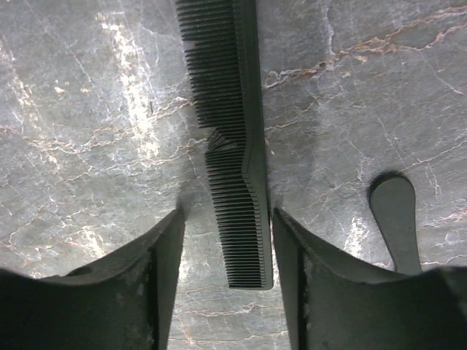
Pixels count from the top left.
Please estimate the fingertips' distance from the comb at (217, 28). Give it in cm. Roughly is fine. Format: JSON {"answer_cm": 9}
